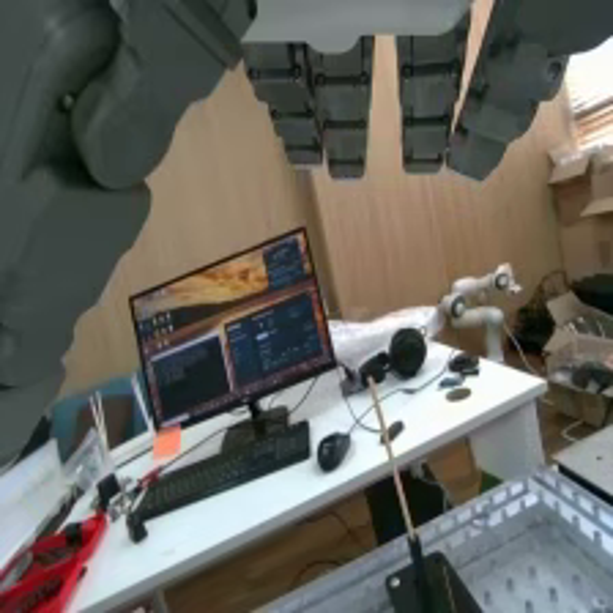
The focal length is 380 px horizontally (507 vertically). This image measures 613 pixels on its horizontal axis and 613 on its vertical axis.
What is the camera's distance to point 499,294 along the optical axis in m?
2.847

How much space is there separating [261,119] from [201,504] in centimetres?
229.4

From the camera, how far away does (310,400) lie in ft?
3.760

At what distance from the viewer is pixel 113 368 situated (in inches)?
99.67

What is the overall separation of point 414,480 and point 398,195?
179.2cm

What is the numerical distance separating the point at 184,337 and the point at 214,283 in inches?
5.61

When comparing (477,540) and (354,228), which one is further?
(354,228)

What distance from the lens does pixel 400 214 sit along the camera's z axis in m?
2.592

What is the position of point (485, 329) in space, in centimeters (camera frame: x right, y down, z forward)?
(117.9, 12.5, 251.3)

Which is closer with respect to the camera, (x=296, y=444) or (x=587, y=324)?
(x=296, y=444)

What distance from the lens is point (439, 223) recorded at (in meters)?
2.758

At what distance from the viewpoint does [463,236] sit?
2801 millimetres

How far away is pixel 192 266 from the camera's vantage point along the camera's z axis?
2612 mm

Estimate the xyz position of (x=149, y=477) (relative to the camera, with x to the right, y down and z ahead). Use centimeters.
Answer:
(-44.8, 36.1, 103.5)

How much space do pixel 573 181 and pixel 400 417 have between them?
2657 mm

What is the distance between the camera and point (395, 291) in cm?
259.4

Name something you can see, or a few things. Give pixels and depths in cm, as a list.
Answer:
- black-framed monitor (233, 335): 104.7 cm
- white desk (294, 499): 72.3 cm
- black mouse (332, 450): 77.7 cm
- black keyboard (228, 472): 88.0 cm
